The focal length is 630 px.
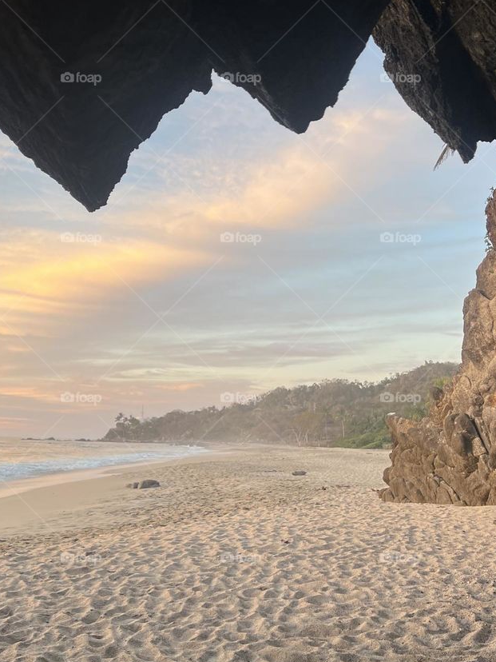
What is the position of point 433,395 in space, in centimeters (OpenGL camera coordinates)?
(522, -184, -1797)

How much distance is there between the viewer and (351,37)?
17.3ft

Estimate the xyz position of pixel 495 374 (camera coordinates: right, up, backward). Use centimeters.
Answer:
(582, -104, -1505)

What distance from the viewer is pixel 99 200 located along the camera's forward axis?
5.80m

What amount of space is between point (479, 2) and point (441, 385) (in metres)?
15.9

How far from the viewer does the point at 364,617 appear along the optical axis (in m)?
6.98

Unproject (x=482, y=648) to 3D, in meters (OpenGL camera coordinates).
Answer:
(2.29, -3.10, -6.14)

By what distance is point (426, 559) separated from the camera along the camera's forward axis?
9.65 meters

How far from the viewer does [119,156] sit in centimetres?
550

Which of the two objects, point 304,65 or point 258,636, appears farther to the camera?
point 258,636

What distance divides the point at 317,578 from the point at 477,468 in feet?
23.6

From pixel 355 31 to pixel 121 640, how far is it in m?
6.09

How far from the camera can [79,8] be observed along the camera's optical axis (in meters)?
4.17

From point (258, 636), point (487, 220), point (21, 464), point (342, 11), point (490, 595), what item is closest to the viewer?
point (342, 11)

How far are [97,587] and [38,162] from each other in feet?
18.3

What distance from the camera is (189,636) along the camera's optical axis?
641 centimetres

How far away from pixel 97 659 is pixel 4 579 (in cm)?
367

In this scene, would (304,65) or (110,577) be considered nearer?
(304,65)

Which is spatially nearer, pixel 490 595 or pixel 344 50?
pixel 344 50

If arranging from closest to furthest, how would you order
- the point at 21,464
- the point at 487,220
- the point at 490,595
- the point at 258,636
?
the point at 258,636, the point at 490,595, the point at 487,220, the point at 21,464

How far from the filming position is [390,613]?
7.11 m

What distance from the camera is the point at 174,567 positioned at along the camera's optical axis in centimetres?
938

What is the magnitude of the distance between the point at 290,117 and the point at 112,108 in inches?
62.2
